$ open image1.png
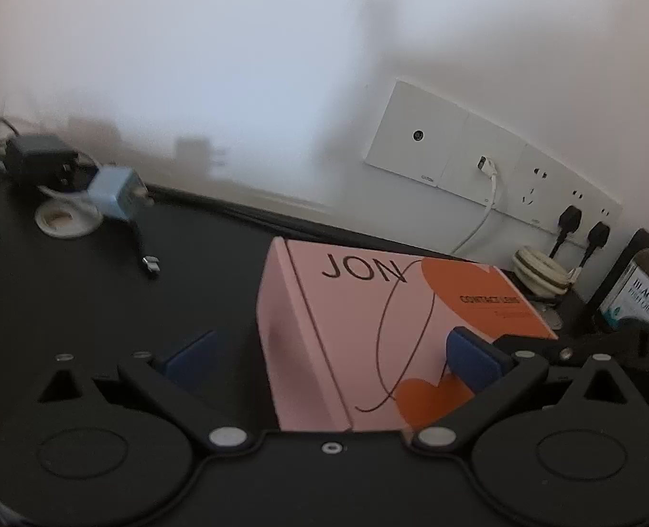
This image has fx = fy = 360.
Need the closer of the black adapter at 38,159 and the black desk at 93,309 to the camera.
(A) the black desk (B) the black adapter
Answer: A
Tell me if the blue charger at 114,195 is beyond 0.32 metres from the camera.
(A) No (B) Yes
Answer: A
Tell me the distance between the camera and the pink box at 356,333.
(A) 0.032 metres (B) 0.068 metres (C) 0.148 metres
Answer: C
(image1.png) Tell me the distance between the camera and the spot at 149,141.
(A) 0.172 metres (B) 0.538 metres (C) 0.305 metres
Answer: C
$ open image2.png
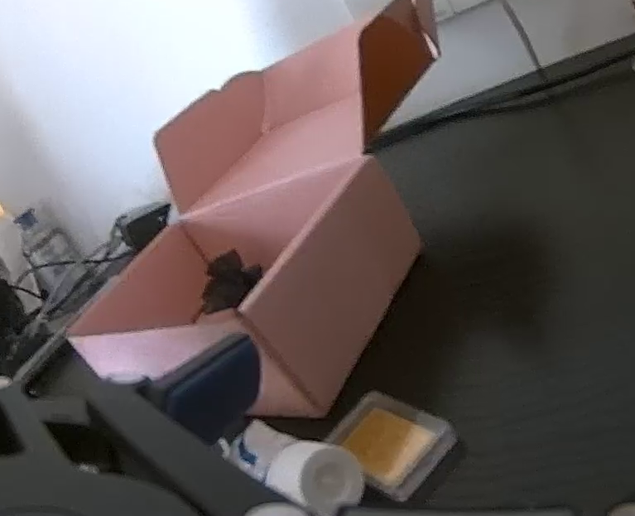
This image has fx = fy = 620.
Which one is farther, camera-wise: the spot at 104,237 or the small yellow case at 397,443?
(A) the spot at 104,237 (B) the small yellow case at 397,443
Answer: A
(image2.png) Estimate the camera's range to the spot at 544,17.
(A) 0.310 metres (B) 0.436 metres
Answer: B
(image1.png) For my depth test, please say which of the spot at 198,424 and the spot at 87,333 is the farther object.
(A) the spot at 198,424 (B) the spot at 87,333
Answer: B
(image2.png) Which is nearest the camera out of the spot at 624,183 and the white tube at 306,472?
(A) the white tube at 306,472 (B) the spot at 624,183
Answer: A
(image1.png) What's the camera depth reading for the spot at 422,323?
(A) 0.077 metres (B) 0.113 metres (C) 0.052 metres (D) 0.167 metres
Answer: D
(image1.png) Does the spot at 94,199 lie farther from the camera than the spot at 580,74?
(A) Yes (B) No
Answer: B
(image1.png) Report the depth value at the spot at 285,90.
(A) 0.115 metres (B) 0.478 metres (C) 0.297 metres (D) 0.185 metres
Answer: C
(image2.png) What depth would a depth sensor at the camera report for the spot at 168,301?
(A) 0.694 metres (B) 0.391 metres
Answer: B
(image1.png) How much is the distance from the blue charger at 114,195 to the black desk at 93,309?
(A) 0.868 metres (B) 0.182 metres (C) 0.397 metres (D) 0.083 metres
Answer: D
